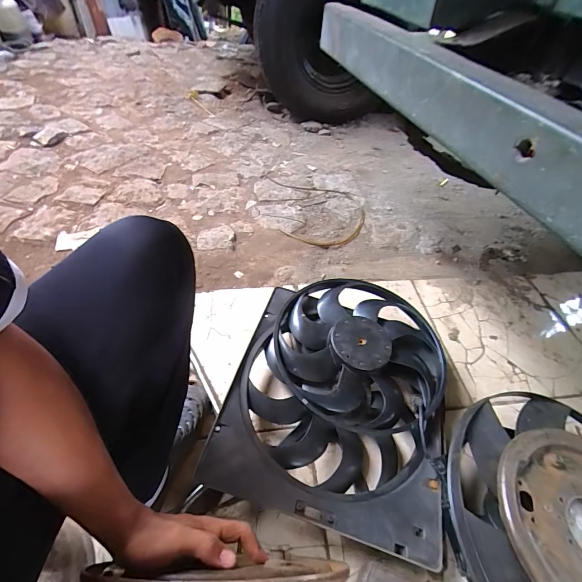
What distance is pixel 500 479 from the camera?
51.7 centimetres

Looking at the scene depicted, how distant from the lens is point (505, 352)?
0.805 m

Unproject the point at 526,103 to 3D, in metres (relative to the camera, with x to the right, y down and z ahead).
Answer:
(0.282, -0.225, 0.389)

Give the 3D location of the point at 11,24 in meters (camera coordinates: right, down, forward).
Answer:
(-1.361, -1.298, 1.580)

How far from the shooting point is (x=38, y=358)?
0.311 metres

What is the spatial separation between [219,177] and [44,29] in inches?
62.67

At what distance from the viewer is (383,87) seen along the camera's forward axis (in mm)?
624

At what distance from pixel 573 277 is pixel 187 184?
1.262 meters

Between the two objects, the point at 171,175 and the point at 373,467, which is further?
the point at 171,175

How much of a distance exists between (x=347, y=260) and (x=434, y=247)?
0.282 m

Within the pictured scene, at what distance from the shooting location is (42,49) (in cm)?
166.4

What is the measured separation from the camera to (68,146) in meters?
1.202

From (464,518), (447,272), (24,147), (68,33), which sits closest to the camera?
(464,518)

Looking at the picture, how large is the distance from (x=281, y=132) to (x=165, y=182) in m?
0.593

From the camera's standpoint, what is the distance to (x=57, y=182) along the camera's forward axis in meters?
1.068

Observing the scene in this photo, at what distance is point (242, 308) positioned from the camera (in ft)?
2.865

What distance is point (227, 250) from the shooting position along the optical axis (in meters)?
0.978

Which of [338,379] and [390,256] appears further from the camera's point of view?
[390,256]

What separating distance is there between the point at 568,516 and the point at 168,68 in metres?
2.304

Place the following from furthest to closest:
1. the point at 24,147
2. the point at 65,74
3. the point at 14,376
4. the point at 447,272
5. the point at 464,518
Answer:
the point at 65,74
the point at 24,147
the point at 447,272
the point at 464,518
the point at 14,376

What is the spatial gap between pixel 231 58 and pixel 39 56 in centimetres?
98.0

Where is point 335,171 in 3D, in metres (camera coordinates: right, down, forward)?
(0.179, -0.474, 1.289)

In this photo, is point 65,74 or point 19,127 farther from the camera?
point 65,74
